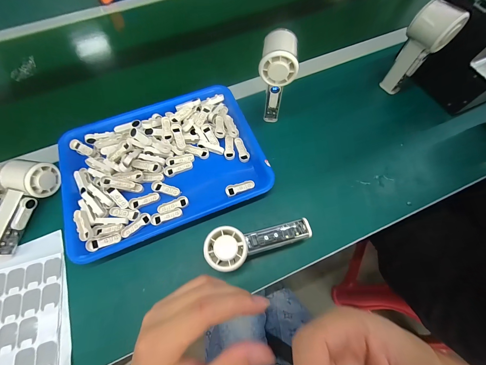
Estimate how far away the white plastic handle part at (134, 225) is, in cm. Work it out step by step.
Edge pixels: (120, 235), (150, 215)
Physical size ≈ 5.7 cm
Size in the image = sqrt((150 - 120)^2 + (235 - 215)^2) = 36 px
Focal length ≈ 210 px
Depth = focal length * physical size / size in the image = 210 * 5.7 / 36 = 33.2 cm
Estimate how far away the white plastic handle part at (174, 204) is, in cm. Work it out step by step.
Edge pixels: (157, 212), (188, 199)
Physical size ≈ 5.6 cm
Size in the image = sqrt((188 - 157)^2 + (212 - 199)^2) = 34 px
Depth = focal length * physical size / size in the image = 210 * 5.6 / 34 = 34.6 cm
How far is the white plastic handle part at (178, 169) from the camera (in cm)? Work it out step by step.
Edge pixels: (164, 174), (192, 163)
Physical size ≈ 5.5 cm
Size in the image = sqrt((192 - 164)^2 + (174 - 163)^2) = 30 px
Depth = focal length * physical size / size in the image = 210 * 5.5 / 30 = 38.5 cm
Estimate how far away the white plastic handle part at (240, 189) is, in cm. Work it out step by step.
Edge pixels: (225, 192), (254, 183)
Physical size ≈ 5.3 cm
Size in the image = sqrt((254 - 225)^2 + (192 - 183)^2) = 30 px
Depth = focal length * physical size / size in the image = 210 * 5.3 / 30 = 37.1 cm
